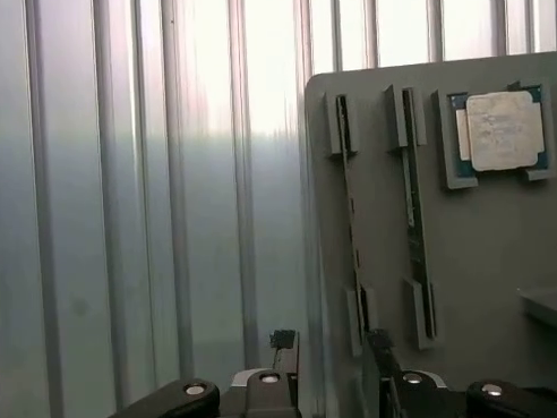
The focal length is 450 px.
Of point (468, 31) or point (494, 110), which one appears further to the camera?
point (468, 31)

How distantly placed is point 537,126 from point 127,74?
24.2 cm

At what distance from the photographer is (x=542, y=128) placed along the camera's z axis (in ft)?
0.810

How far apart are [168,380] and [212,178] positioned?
0.125 metres

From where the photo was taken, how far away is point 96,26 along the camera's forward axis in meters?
0.271

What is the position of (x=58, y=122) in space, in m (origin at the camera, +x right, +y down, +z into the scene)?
(-0.132, -0.052, 0.272)

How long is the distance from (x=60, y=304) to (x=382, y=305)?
193 mm

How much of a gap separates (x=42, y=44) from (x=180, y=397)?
9.96 inches

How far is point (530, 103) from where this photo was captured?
0.245 meters

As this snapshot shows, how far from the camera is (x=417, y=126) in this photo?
236 mm

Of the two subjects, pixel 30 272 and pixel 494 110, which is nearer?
pixel 494 110

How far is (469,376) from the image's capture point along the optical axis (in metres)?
0.260

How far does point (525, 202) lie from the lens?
258mm

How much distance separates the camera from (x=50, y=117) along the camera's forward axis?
272 mm

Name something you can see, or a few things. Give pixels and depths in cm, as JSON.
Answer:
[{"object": "grey holder tray", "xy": [483, 257], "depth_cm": 25.9}, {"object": "square silver processor", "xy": [503, 131], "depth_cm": 24.5}]

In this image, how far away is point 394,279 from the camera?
0.260 m

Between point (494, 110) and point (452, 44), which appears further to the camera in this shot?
point (452, 44)

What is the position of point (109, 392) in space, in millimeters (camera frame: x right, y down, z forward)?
(-102, 111, 274)
